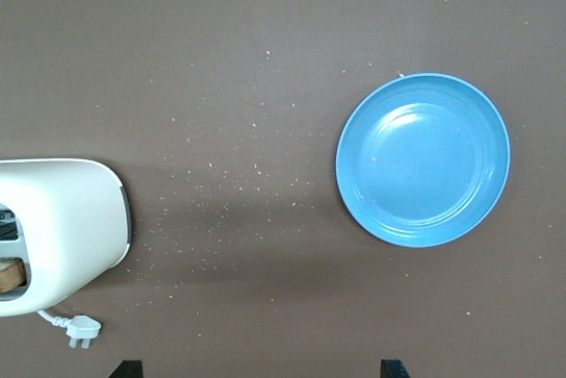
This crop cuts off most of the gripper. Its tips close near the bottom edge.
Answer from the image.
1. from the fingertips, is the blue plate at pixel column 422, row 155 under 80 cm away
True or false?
True
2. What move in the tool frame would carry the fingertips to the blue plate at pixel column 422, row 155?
Right: 16.8 cm, up: 10.7 cm and forward: 32.2 cm
